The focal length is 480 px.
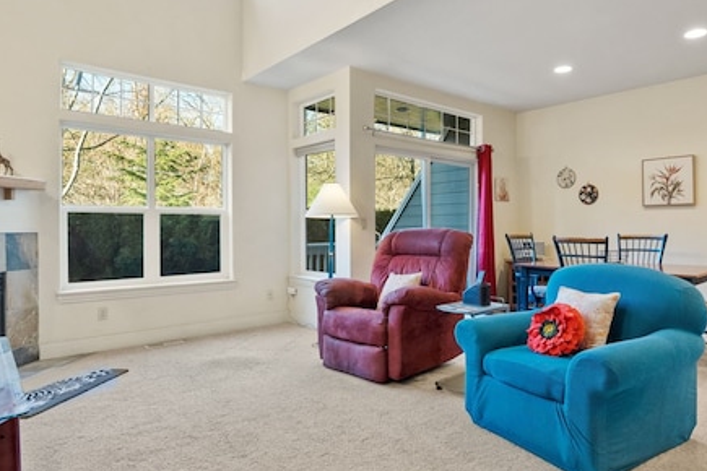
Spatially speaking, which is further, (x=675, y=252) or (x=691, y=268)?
(x=675, y=252)

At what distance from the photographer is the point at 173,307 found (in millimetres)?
4782

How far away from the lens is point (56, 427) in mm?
2771

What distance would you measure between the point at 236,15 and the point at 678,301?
4.75 meters

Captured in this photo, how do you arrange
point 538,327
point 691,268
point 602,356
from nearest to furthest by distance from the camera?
point 602,356 < point 538,327 < point 691,268

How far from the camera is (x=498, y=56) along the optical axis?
13.4ft

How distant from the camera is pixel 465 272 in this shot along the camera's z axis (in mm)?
3576

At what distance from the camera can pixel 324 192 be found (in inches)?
165

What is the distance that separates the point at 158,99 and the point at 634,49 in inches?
169

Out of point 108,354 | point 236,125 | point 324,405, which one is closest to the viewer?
point 324,405

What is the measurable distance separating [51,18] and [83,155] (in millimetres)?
1092

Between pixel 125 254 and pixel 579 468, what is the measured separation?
13.6 feet

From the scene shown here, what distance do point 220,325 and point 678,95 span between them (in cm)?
518

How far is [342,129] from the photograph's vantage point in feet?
14.9

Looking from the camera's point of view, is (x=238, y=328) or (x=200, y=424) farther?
(x=238, y=328)

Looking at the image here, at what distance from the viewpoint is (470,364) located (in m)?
2.50

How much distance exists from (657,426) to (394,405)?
1.40 metres

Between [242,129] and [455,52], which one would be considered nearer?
[455,52]

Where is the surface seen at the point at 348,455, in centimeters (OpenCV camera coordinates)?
(-1, 102, 227)

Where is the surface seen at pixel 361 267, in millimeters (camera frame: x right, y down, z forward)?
(97, 298, 4594)

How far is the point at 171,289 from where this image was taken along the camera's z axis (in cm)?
476

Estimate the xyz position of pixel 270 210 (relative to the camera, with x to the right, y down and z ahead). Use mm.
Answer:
(-858, -274, 5317)

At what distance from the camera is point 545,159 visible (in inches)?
226
